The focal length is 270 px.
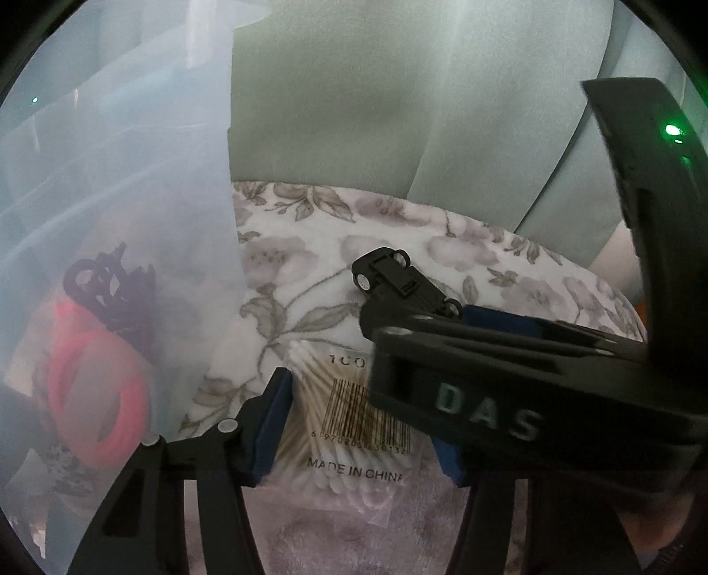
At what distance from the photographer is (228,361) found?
13.8cm

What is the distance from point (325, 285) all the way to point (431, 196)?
4.51 inches

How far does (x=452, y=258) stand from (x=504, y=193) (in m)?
0.07

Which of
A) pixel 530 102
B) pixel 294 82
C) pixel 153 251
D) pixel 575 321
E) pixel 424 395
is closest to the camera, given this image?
pixel 424 395

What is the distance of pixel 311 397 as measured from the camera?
11.4 centimetres

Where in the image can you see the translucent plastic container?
[111,221]

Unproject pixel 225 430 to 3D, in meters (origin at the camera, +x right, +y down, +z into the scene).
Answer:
(-0.041, 0.041, 0.075)

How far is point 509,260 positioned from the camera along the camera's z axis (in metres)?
0.22

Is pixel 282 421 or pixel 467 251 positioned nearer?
pixel 282 421

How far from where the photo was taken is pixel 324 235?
0.693 feet

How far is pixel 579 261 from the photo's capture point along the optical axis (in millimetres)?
219

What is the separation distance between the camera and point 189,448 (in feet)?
0.22

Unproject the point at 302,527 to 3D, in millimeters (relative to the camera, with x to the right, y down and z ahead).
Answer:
(-22, 99, 89)

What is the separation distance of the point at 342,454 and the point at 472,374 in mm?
73

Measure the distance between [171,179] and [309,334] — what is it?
0.357 feet

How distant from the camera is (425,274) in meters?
0.20

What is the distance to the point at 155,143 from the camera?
64mm

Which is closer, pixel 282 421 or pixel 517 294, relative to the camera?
pixel 282 421
